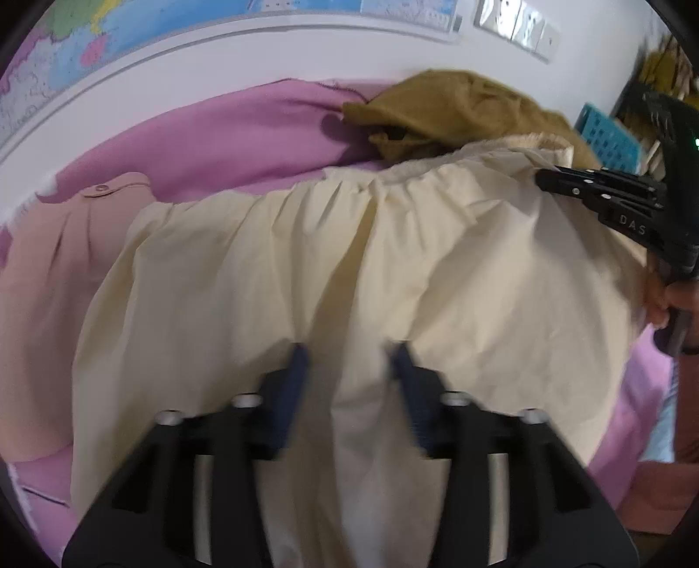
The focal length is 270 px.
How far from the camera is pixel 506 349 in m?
0.11

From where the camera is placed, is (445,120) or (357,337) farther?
(445,120)

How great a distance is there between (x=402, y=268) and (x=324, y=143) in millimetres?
217

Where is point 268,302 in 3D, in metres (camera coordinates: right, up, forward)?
(-0.036, -0.008, 0.113)

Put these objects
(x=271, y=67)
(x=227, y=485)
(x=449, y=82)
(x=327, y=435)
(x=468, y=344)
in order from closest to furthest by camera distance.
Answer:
(x=227, y=485) → (x=327, y=435) → (x=468, y=344) → (x=271, y=67) → (x=449, y=82)

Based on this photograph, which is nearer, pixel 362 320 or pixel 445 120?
pixel 362 320

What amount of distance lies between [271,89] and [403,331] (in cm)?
26.2

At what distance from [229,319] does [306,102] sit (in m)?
0.24

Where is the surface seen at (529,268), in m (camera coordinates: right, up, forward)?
(0.104, 0.010, 0.133)

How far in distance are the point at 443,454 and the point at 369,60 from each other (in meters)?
0.34

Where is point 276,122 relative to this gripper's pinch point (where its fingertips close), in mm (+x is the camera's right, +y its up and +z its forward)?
(-76, 200, 102)

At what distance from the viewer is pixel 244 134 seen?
22.5 centimetres

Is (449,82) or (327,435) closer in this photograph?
(327,435)

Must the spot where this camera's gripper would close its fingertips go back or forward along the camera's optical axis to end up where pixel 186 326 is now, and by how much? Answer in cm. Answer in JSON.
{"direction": "back", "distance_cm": 2.6}

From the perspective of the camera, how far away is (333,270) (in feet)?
0.41

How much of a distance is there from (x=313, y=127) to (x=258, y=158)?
0.07 meters

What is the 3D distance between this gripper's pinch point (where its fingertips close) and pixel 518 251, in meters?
0.11

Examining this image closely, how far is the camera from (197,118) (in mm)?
195

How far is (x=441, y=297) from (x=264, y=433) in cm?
9.5

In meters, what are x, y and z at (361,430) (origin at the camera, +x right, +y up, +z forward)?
(0.004, -0.055, 0.092)

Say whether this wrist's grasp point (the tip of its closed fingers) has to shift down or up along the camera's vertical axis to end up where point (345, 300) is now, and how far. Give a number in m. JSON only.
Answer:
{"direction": "up", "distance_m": 0.028}

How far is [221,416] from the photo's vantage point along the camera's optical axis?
6.5 cm

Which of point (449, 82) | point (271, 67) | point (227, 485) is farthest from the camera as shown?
point (449, 82)

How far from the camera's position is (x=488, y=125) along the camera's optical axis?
0.22 metres

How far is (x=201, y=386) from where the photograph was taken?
9.4 cm

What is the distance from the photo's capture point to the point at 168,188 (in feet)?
0.71

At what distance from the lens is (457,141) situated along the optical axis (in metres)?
0.22
